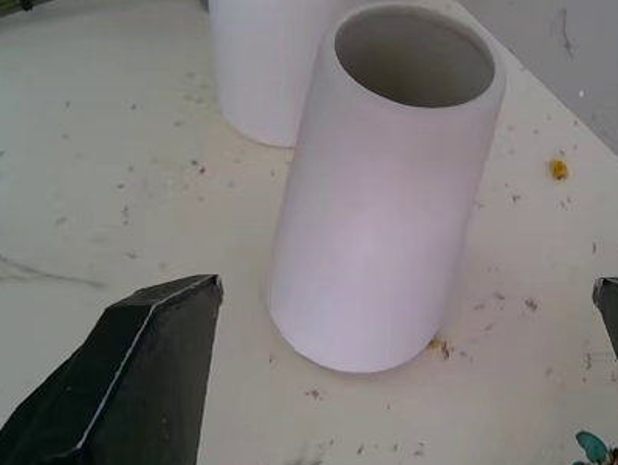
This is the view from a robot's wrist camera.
**Distance of point (318, 82) from camera < 8 cm?
[A] No
[B] Yes**
A

**How much further from the lens than point (50, 318) is point (578, 256)?
[A] 5.2 cm
[B] 2.7 cm
[C] 1.4 cm
[D] 0.7 cm**
A

**Tell me if point (414, 67) is nearer to the camera than 40 cm.
[A] No
[B] Yes**
B

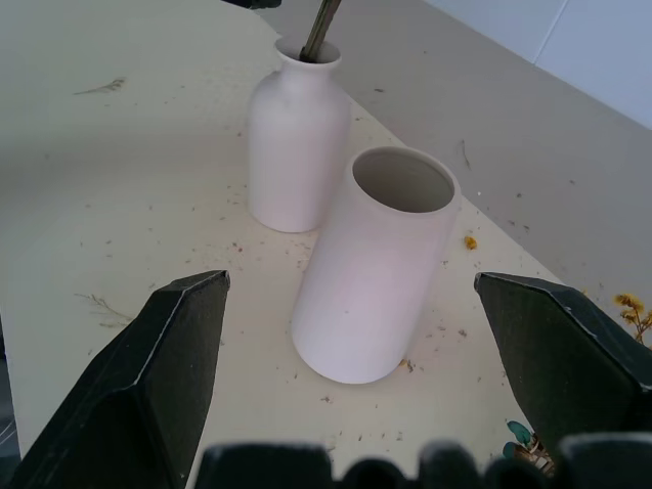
**Distance of point (583, 303) from camera < 20 cm?
[A] Yes
[B] No**
A

**Tell me if point (463, 252) is nearer to the camera than 71 cm.
[A] Yes
[B] No**
A

